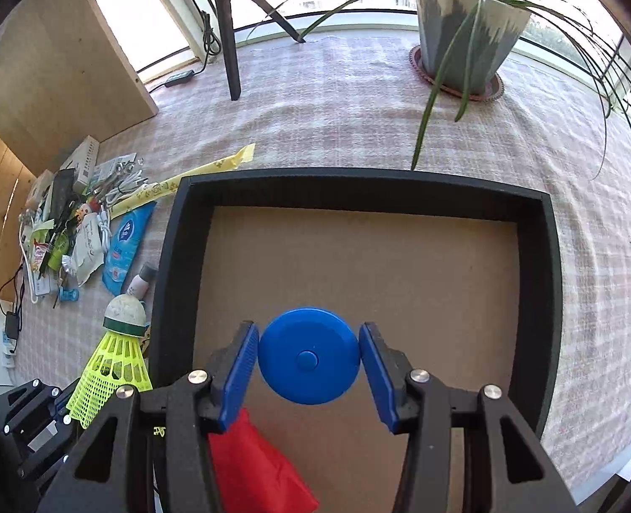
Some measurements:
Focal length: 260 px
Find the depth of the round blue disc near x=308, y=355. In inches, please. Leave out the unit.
4.3
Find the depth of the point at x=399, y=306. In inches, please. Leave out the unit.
7.6
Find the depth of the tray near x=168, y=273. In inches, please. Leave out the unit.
7.2
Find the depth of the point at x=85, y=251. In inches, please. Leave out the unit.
9.8
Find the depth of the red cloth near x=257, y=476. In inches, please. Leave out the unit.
5.2
